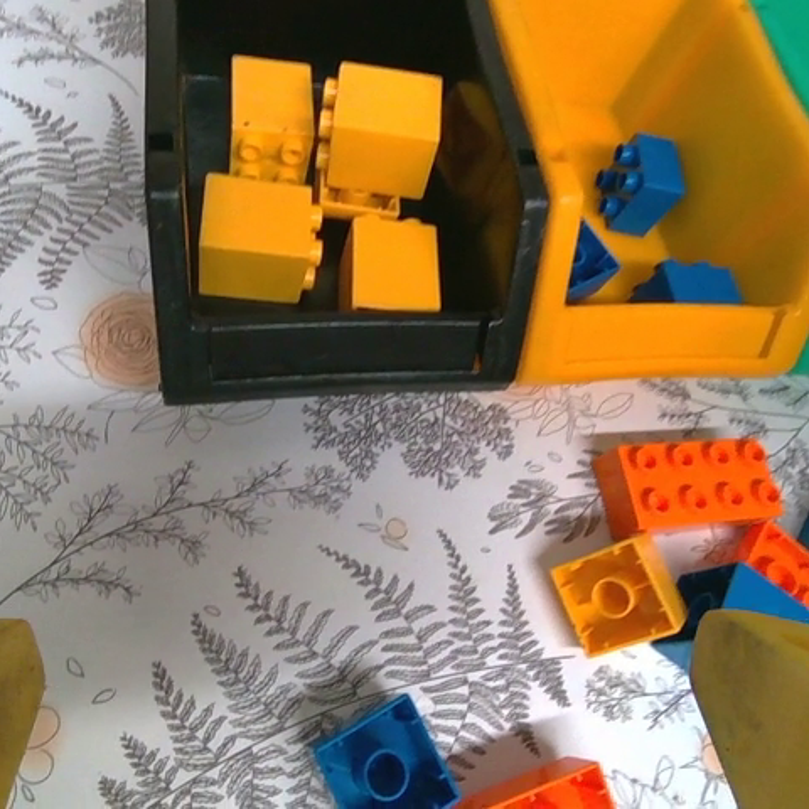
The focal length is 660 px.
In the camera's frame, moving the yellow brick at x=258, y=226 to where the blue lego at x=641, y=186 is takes 158 millimetres right, 32 millimetres up and 53 millimetres forward.
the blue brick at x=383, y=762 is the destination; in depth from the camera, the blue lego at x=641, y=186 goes closer
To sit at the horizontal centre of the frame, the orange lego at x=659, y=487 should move left.
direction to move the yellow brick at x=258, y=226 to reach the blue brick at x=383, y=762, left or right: right
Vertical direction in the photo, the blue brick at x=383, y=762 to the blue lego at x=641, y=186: up.
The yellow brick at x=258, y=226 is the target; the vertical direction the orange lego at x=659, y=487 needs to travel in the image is up.
